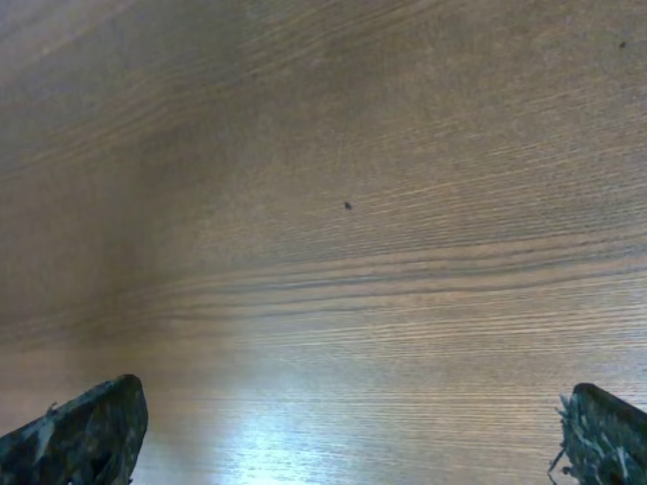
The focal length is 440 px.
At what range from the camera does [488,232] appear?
0.257 metres

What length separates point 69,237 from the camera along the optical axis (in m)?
0.452

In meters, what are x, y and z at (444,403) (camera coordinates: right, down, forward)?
(0.080, 0.107, 0.284)

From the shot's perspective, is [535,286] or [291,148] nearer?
[535,286]

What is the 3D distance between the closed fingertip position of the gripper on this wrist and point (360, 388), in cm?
23.0

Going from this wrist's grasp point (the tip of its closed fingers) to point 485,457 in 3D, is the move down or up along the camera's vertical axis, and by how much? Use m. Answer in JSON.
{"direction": "down", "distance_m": 0.105}

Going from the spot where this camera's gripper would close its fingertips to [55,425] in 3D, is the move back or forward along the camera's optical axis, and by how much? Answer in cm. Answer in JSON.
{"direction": "back", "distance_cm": 2.2}

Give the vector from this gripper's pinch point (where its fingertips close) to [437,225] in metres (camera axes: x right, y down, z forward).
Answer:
(0.064, -0.045, 0.177)

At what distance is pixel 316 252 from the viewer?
12.49 inches

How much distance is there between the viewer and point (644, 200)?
21.6 cm

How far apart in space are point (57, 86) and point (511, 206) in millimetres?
425

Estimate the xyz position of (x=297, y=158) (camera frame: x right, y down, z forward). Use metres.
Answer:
(-0.018, -0.060, 0.316)

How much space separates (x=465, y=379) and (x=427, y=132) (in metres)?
0.159

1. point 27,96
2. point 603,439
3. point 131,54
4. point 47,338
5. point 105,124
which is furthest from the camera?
point 47,338

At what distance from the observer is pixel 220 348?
373mm

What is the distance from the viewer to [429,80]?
264 millimetres

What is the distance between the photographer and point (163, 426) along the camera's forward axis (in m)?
0.420

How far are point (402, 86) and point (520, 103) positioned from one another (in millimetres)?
73

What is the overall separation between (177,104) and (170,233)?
0.107m

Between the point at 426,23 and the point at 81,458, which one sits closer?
the point at 81,458

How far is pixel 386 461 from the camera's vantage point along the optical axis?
0.311 m

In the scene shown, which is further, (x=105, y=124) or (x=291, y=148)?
(x=105, y=124)

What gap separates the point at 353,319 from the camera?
30.9 centimetres

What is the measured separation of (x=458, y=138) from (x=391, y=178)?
5.0 cm

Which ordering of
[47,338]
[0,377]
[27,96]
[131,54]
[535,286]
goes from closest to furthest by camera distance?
[535,286] < [131,54] < [27,96] < [47,338] < [0,377]

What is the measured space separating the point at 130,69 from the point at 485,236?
1.066 ft

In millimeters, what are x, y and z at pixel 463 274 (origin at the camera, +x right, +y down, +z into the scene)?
(88, 20, 268)
